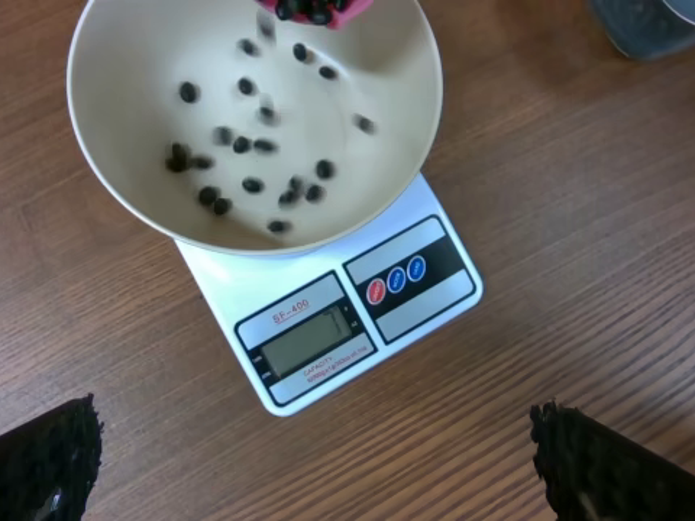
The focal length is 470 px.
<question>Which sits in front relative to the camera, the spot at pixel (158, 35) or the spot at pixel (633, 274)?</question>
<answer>The spot at pixel (158, 35).</answer>
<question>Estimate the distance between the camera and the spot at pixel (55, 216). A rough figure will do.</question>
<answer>About 29 centimeters.</answer>
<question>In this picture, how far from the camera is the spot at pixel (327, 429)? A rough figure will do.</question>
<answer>About 29 centimeters.</answer>
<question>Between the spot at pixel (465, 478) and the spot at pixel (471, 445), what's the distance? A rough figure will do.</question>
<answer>About 2 centimeters.</answer>
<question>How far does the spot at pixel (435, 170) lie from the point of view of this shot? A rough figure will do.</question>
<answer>About 32 centimeters.</answer>
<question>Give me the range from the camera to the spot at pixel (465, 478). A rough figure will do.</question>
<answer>About 29 centimeters.</answer>
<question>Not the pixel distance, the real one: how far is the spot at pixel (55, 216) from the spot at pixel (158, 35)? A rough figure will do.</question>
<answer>About 13 centimeters.</answer>
